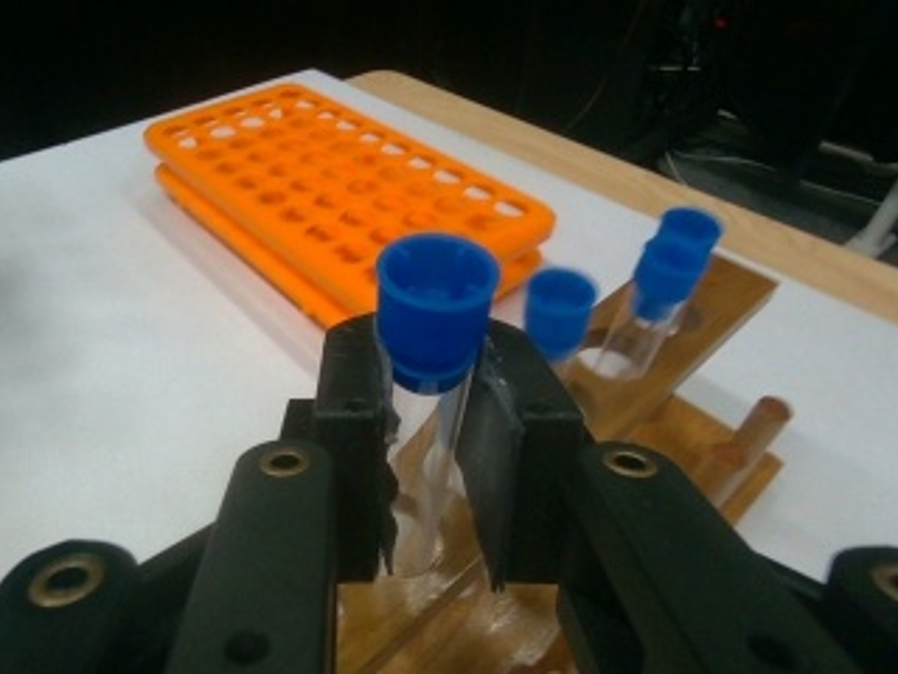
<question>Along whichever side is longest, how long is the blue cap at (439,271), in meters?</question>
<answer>0.02</answer>
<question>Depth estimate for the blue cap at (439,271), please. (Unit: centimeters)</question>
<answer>7</answer>
